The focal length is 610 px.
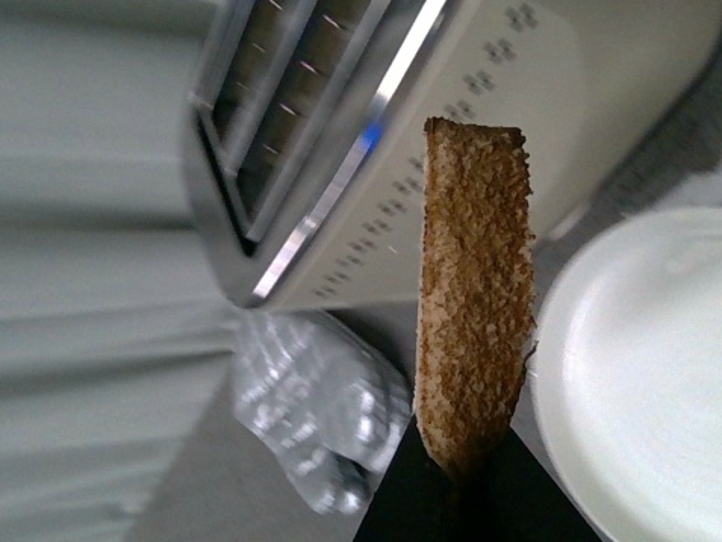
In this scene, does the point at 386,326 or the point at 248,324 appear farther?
the point at 248,324

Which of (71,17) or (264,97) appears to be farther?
(71,17)

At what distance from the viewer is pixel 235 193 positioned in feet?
1.024

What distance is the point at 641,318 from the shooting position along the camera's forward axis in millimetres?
319

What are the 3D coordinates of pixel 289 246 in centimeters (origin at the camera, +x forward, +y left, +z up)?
(26.8, 3.1, 1.1)

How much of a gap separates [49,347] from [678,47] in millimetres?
557

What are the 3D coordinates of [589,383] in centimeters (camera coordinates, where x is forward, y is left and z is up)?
(34.4, -13.3, -6.6)

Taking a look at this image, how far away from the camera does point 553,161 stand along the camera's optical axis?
0.284 metres

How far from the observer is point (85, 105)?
0.390 metres

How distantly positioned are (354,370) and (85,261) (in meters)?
0.240

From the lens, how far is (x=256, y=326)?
621 millimetres

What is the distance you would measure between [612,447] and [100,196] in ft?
1.408

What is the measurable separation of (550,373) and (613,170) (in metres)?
0.123

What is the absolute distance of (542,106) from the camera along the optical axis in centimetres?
24.5

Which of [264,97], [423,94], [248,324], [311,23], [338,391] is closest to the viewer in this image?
[423,94]

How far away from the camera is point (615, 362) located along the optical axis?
33.2 centimetres

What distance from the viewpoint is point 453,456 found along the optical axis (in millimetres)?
81

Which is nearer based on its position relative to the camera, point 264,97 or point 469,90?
point 469,90

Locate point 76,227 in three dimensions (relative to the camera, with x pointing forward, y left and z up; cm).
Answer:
(50.8, 23.6, 3.6)

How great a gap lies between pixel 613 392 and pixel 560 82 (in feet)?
0.603

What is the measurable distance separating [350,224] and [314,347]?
27.7 cm

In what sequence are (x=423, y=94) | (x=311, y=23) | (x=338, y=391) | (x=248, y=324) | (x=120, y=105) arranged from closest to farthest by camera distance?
1. (x=423, y=94)
2. (x=311, y=23)
3. (x=120, y=105)
4. (x=338, y=391)
5. (x=248, y=324)

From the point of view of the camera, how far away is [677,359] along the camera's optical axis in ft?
0.996
